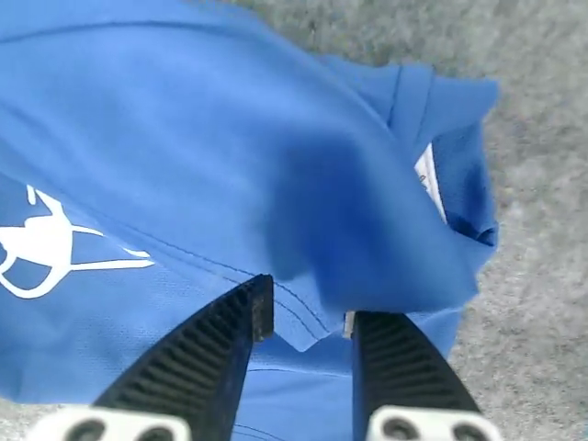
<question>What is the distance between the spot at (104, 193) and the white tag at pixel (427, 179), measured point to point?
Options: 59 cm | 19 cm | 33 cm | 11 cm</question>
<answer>11 cm</answer>
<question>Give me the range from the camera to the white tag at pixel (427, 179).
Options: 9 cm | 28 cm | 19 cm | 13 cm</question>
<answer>13 cm</answer>
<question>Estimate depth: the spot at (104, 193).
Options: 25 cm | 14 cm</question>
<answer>14 cm</answer>
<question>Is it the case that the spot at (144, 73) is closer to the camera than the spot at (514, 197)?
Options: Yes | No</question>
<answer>Yes</answer>
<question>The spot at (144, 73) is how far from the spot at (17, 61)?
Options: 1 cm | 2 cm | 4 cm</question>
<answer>4 cm</answer>
